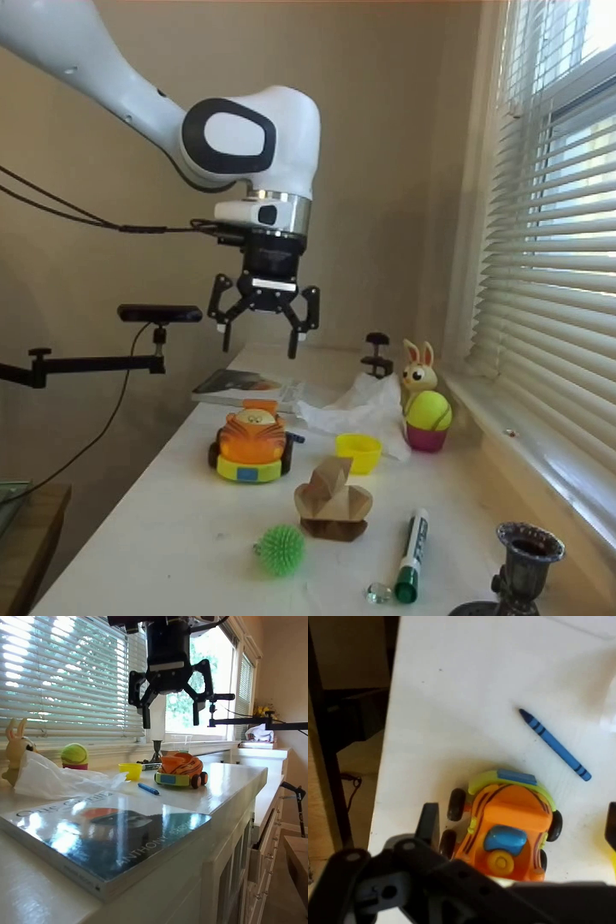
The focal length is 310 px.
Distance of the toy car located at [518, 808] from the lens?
23.3 cm.

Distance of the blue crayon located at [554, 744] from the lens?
25.8 cm.

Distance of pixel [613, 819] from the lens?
15.1 cm.

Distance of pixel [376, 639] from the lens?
105.5 cm.

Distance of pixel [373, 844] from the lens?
30.6 cm.

